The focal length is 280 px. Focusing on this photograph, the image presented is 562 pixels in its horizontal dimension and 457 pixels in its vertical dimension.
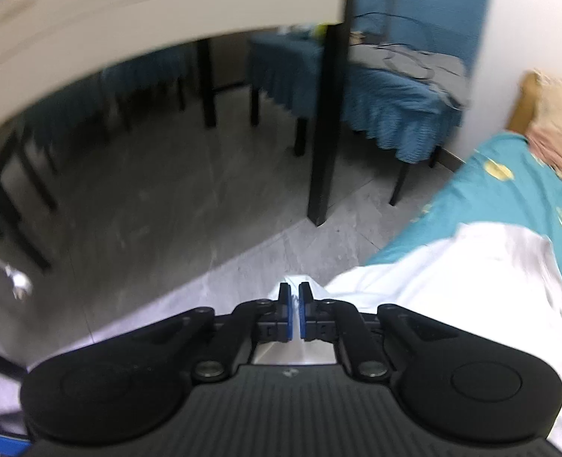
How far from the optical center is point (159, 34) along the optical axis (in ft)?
0.877

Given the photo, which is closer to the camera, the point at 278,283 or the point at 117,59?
the point at 117,59

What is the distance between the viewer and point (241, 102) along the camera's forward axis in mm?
1381

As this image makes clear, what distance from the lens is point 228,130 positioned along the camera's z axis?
1.213m

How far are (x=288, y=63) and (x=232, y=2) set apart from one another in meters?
0.600

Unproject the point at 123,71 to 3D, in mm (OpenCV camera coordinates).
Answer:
(-763, -737, 1019)

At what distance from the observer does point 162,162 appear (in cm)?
106.7

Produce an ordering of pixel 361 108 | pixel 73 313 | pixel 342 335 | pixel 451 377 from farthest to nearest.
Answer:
1. pixel 361 108
2. pixel 73 313
3. pixel 342 335
4. pixel 451 377

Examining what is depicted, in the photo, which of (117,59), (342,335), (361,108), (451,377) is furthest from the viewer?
(361,108)

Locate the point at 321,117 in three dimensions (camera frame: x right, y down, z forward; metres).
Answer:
(0.094, -0.260, 0.612)

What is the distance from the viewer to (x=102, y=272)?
2.353ft

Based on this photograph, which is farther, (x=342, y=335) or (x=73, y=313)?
(x=73, y=313)

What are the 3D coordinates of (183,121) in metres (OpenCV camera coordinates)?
(-0.501, -0.541, 1.289)

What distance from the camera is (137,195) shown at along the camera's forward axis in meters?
0.936

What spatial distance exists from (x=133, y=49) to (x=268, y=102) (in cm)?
118.0

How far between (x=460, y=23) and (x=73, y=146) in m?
1.911

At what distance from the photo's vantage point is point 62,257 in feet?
2.424

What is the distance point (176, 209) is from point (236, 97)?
0.868 metres

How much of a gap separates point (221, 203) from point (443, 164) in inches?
37.04

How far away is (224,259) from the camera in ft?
2.498

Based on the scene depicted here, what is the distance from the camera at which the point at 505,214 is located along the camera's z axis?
33.1 centimetres

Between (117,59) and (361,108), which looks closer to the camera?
(117,59)

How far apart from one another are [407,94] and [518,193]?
1.365ft
